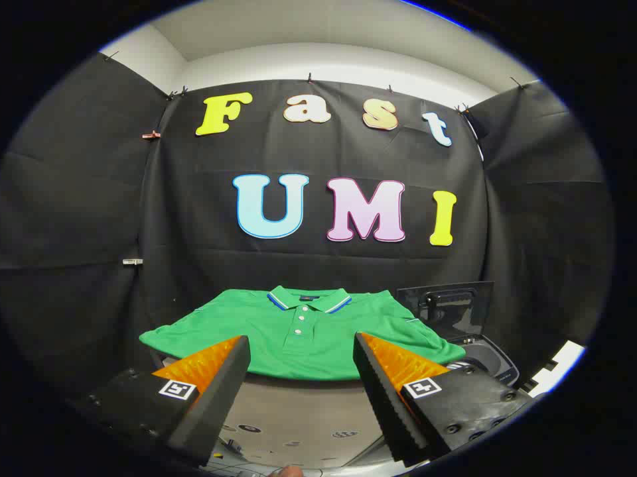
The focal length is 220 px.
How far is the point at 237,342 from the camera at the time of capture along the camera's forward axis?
12.3cm

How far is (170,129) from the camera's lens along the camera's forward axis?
831mm

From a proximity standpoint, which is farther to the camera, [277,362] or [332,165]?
[332,165]

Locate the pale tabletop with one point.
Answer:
(298,404)

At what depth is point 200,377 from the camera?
0.072m

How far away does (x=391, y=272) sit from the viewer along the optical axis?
96.8 cm

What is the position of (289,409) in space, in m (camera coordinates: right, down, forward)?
(-0.025, 0.203, 0.154)

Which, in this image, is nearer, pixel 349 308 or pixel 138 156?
pixel 349 308

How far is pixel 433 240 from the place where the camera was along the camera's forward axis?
97.9 cm

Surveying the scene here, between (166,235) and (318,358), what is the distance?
998 mm

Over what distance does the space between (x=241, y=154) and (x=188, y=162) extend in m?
0.275

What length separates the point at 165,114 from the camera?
802 millimetres

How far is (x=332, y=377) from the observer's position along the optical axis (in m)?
0.174

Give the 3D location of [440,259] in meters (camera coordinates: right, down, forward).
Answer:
(0.620, 0.113, 0.977)

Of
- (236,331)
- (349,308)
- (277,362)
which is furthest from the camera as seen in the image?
(349,308)

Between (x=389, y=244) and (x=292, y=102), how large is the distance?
979 millimetres

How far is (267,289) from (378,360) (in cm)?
89.6

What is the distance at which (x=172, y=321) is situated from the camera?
0.851 meters
